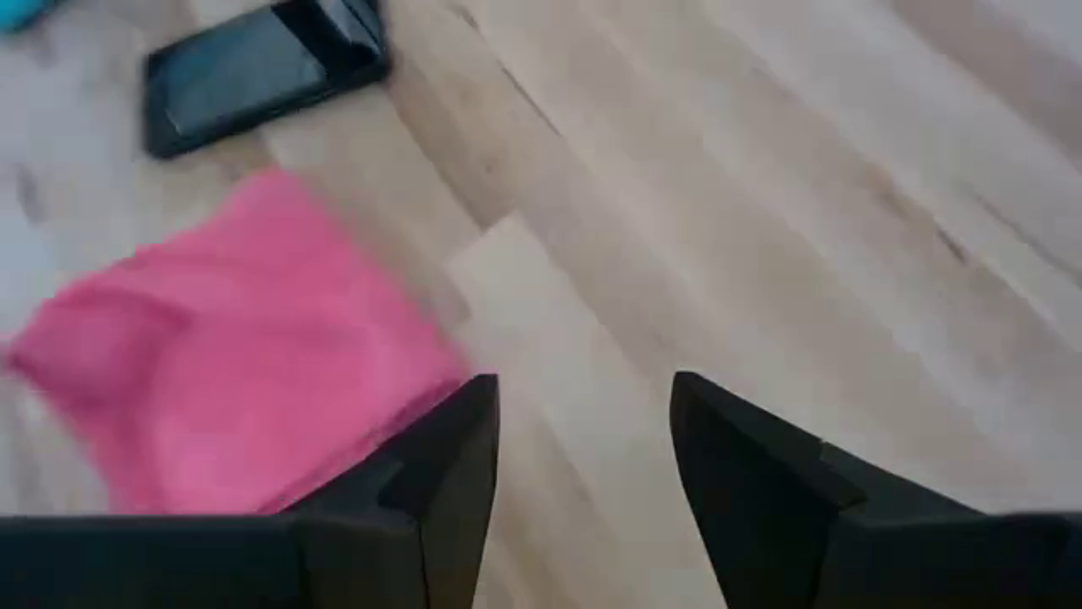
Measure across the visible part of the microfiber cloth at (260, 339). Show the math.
Actual span: about 15.0 cm
Endpoints: (93, 461), (371, 259)
Span in pixels = sqrt((371 - 93)^2 + (461 - 259)^2) = 344 px
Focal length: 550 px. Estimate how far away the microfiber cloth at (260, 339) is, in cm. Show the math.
Distance from the camera = focal length * actual span / span in pixels = 550 * 15.0 / 344 = 24.0 cm
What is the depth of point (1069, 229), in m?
0.212
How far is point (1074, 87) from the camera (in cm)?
22.5
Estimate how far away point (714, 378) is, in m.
0.223
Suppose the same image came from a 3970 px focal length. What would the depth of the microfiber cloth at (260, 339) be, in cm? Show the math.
Distance from the camera = focal length * actual span / span in pixels = 3970 * 15.0 / 344 = 173.1 cm
